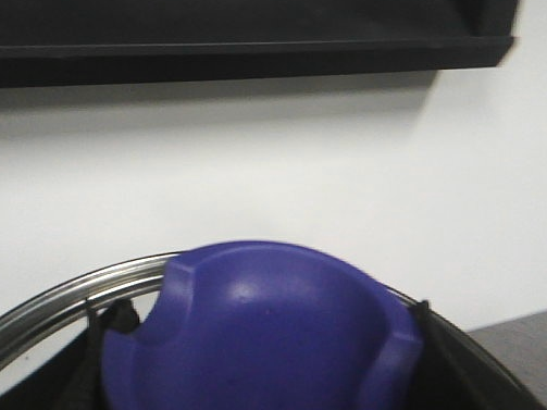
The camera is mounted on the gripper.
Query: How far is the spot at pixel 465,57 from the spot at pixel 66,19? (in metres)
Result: 0.268
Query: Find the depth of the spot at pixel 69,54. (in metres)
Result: 0.288
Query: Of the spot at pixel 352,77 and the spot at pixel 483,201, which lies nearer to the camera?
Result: spot at pixel 352,77
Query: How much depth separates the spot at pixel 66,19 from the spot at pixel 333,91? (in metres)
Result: 0.135
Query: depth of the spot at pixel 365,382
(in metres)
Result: 0.101
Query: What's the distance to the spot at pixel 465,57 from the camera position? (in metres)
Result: 0.386
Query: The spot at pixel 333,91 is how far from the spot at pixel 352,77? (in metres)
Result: 0.020
